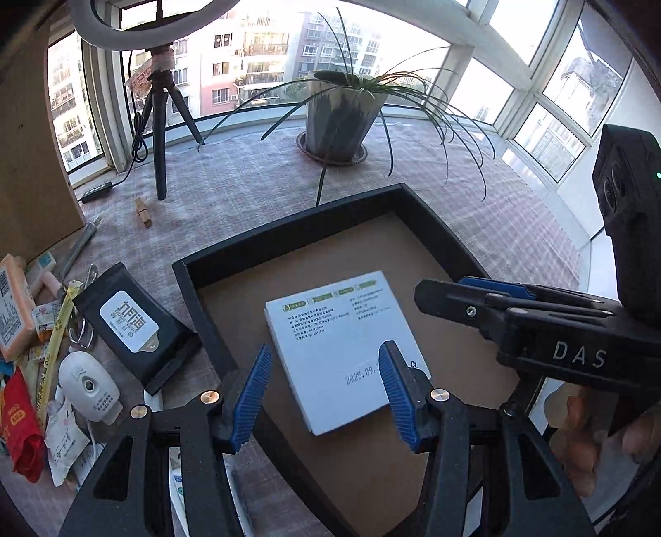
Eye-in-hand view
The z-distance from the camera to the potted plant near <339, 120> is 32.9 centimeters.
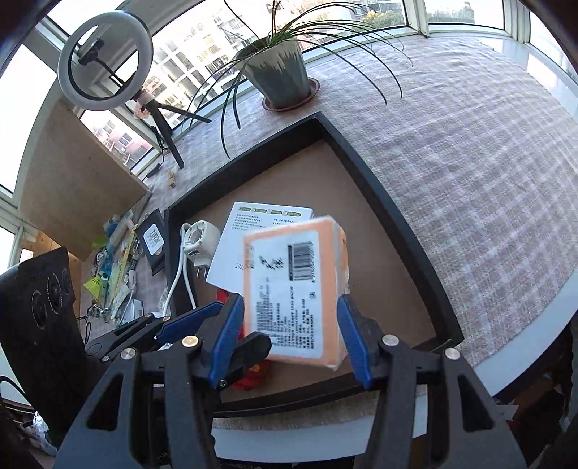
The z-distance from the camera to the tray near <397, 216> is 20.5 centimeters.
